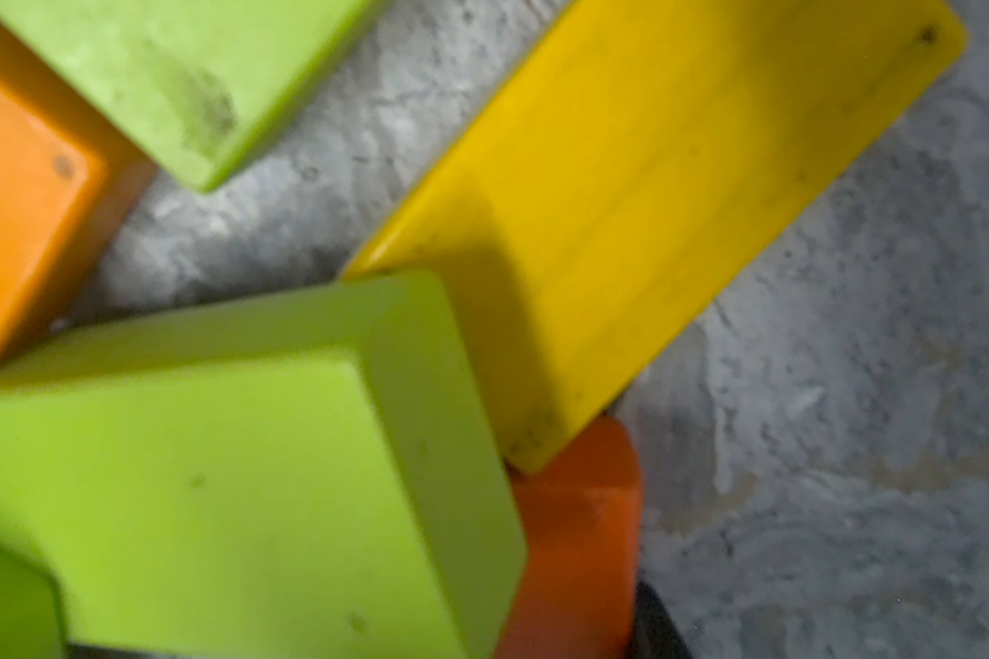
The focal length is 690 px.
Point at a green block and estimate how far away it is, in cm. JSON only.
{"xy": [234, 477], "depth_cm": 6.4}
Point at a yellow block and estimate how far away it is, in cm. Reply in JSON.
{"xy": [665, 132], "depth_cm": 6.8}
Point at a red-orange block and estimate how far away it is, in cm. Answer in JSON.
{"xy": [546, 538], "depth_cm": 7.8}
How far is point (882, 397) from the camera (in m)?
0.089
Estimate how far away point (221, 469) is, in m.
0.064
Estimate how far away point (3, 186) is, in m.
0.066
